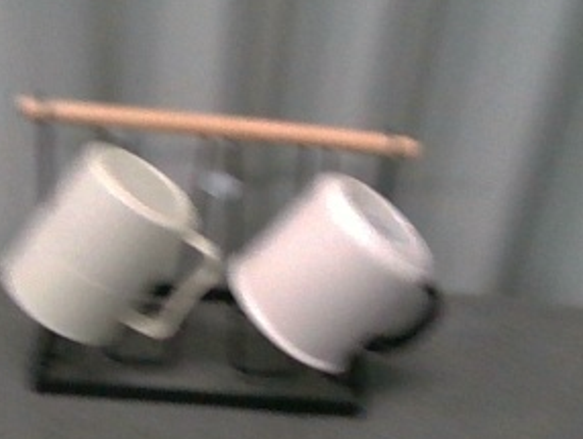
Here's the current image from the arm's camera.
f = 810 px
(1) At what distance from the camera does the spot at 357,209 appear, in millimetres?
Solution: Somewhere near 472 millimetres.
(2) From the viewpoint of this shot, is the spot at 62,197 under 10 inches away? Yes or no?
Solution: No
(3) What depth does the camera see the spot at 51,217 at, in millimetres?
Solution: The spot at 51,217 sits about 465 millimetres away.
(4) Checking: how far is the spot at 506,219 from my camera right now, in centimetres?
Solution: Roughly 69.2 centimetres.
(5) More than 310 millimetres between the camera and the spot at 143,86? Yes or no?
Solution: Yes
